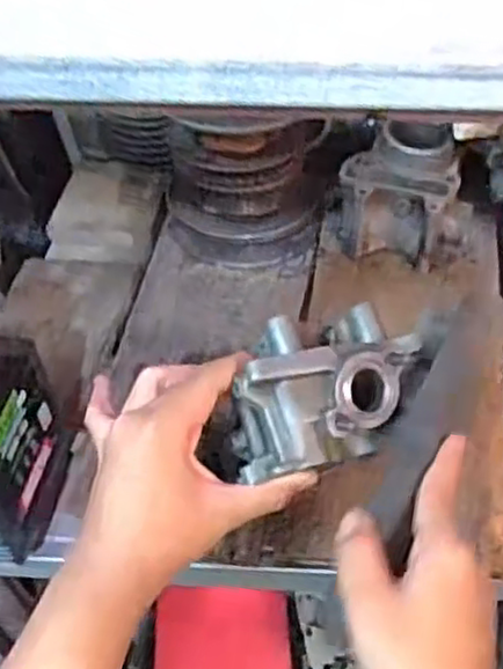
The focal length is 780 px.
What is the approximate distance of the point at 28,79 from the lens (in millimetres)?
266

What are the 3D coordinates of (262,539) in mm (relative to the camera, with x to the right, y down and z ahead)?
(8, 146, 543)

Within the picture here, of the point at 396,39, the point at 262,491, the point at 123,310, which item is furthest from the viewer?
the point at 123,310

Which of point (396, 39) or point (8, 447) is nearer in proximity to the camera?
point (396, 39)

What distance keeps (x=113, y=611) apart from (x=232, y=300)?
0.360 meters

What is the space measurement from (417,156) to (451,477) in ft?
1.251

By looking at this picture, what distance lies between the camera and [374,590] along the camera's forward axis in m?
0.362

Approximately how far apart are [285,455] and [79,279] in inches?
14.01

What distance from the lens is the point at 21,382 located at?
52.8 cm

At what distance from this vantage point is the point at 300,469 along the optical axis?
0.442 metres

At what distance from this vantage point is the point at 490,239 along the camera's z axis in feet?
2.431

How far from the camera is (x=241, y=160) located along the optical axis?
0.695m

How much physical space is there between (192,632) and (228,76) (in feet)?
2.825

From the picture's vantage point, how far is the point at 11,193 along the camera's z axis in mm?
965

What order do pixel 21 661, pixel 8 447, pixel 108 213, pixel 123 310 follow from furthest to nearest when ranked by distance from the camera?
pixel 108 213 → pixel 123 310 → pixel 8 447 → pixel 21 661

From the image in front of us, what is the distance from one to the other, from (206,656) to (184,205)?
0.560 m

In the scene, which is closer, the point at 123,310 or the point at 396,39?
the point at 396,39

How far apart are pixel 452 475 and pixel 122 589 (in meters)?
0.187

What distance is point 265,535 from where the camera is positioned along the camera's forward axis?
1.783 feet

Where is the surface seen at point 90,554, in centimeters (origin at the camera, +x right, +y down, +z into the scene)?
(-8.3, 11.7, 41.7)

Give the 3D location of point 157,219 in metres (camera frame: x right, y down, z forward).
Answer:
(-0.085, -0.105, 0.791)

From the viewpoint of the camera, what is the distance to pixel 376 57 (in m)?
0.246

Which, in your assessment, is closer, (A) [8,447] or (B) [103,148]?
(A) [8,447]
